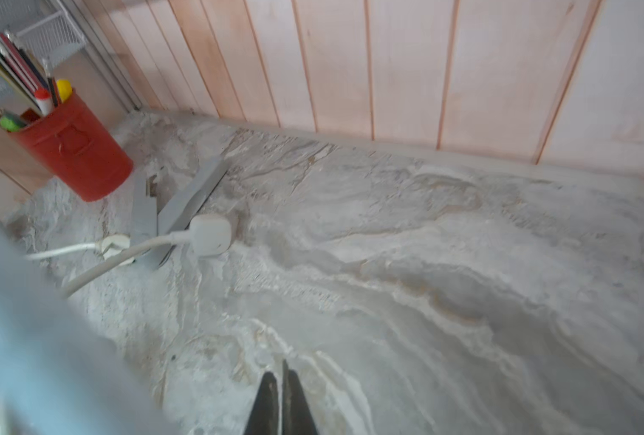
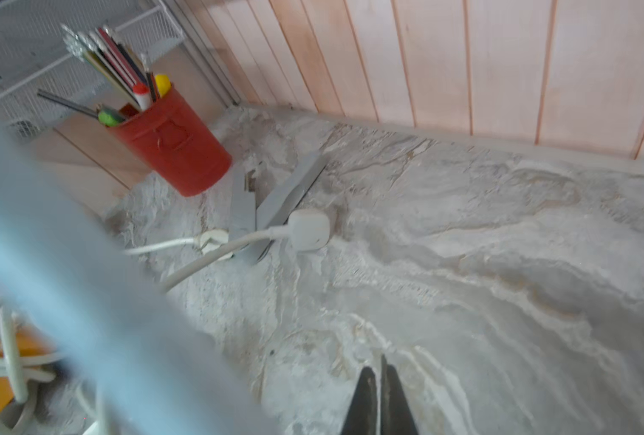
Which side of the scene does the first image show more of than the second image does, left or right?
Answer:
right
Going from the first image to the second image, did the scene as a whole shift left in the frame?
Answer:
no
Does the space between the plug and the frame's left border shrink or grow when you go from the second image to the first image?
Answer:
shrink
